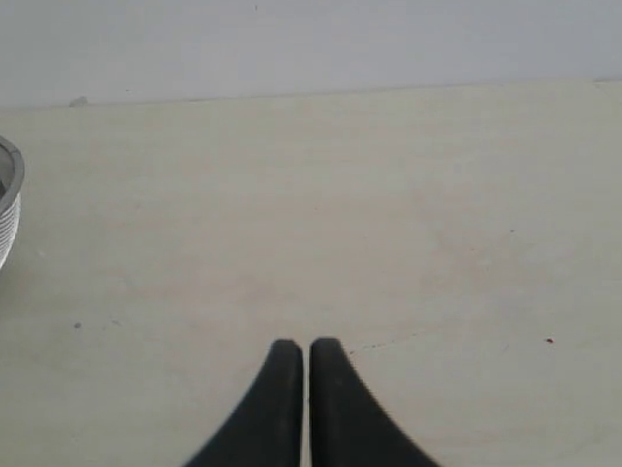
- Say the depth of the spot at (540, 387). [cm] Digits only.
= 31.8
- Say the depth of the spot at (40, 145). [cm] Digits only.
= 57.7
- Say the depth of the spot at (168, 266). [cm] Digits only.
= 41.3
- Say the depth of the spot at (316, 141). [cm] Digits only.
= 56.8
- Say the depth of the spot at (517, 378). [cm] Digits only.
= 32.3
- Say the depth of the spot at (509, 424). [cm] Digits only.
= 30.0
